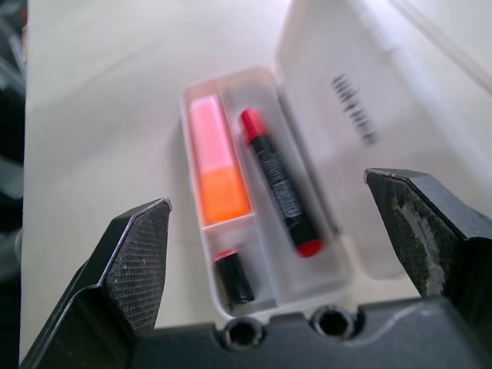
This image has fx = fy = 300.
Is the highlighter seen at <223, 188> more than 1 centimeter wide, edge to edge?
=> Yes
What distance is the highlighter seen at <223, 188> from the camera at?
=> 20.8 centimeters
